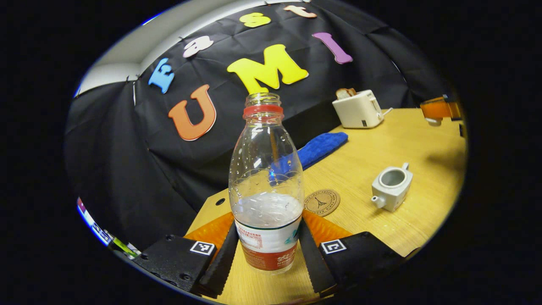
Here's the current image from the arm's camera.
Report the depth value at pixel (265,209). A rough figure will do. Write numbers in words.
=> three inches
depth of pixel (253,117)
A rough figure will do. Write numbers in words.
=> three inches
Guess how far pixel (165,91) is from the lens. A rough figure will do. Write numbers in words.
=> twenty-two inches
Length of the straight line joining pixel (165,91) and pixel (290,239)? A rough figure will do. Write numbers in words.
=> thirty-eight inches
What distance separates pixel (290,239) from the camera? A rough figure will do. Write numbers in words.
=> three inches
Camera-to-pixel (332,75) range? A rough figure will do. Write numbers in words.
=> twenty-one inches
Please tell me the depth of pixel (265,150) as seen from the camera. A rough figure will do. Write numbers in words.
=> three inches
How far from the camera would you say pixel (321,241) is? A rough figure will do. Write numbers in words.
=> three inches
